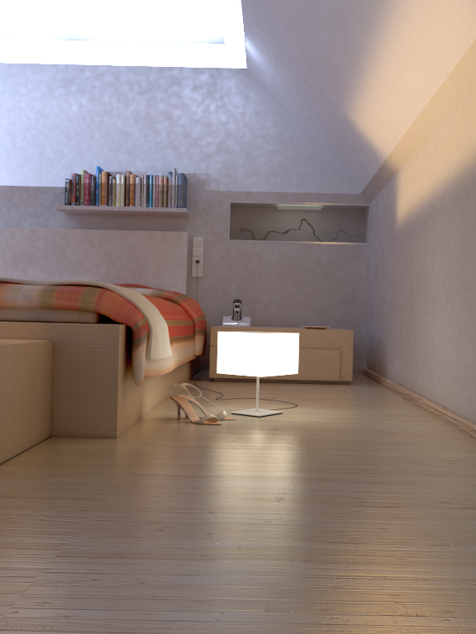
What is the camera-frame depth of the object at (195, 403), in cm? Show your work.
Edges: (170, 387), (234, 419)
Actual size parallel to the image plane ≈ 27.6 cm
Size in the image = sqrt((234 - 170)^2 + (419 - 387)^2) = 72 px
Focal length ≈ 730 px
Distance from the camera = focal length * actual size / size in the image = 730 * 27.6 / 72 = 279.8 cm
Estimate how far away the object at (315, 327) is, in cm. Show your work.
Edges: (301, 327), (330, 328)
Actual size parallel to the image plane ≈ 18.1 cm
Size in the image = sqrt((330 - 301)^2 + (328 - 327)^2) = 29 px
Distance from the camera = focal length * actual size / size in the image = 730 * 18.1 / 29 = 455.6 cm
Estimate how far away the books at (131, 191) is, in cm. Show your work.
Edges: (129, 171), (129, 206)
Actual size parallel to the image plane ≈ 24.9 cm
Size in the image = 206 - 171 = 35 px
Distance from the camera = focal length * actual size / size in the image = 730 * 24.9 / 35 = 519.3 cm
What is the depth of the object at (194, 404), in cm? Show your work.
Edges: (172, 385), (218, 423)
Actual size parallel to the image plane ≈ 22.0 cm
Size in the image = sqrt((218 - 172)^2 + (423 - 385)^2) = 60 px
Distance from the camera = focal length * actual size / size in the image = 730 * 22.0 / 60 = 267.7 cm
